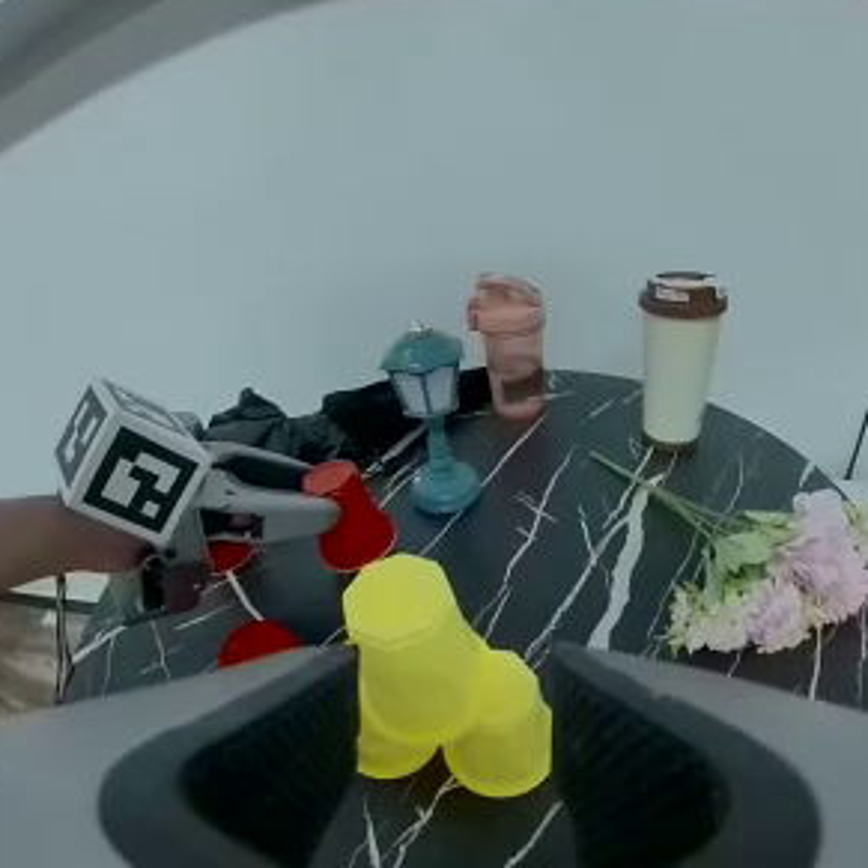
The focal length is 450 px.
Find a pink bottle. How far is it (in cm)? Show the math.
Pixel: (505, 308)
Edge pixels: (507, 275), (507, 416)
Size in pixels = 416 - 275 = 141 px
True size ≈ 18.5 cm
Depth = focal length · true size / size in pixels = 450 · 18.5 / 141 = 59.0 cm
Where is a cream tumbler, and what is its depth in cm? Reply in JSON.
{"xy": [684, 308], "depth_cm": 39.7}
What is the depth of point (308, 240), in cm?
66.1
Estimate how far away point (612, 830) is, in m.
0.08
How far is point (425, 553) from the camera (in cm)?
41.8
